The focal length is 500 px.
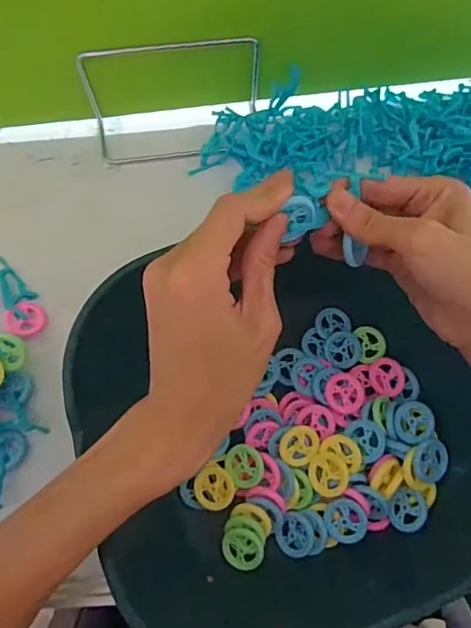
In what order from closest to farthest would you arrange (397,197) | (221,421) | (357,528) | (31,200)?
(221,421), (397,197), (357,528), (31,200)

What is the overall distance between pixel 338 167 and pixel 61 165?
253 millimetres

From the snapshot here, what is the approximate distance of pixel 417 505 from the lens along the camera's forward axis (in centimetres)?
34.4

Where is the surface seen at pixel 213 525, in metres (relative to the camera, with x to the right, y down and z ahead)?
(-0.015, 0.149, 0.359)

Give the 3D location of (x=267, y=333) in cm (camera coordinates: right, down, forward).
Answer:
(1.6, 1.0, 24.5)

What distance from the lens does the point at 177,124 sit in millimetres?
474

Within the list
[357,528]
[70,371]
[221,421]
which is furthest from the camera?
[357,528]

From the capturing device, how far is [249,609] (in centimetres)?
34.0

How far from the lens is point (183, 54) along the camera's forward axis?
460 mm

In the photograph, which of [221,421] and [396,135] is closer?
[221,421]

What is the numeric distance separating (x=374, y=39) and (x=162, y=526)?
446mm

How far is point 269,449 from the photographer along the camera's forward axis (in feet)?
1.190

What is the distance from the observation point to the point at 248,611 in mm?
340

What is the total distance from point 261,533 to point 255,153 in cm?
30.5

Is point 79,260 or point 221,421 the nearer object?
point 221,421

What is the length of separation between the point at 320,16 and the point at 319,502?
1.378ft

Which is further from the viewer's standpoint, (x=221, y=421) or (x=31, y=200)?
(x=31, y=200)

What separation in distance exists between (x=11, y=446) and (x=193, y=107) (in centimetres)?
33.6

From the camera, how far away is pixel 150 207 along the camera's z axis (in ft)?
1.528

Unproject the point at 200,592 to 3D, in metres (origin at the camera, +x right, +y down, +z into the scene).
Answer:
(-0.023, 0.186, 0.343)

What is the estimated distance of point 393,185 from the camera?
0.276 metres

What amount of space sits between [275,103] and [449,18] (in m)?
0.164

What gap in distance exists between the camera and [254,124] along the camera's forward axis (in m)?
0.443
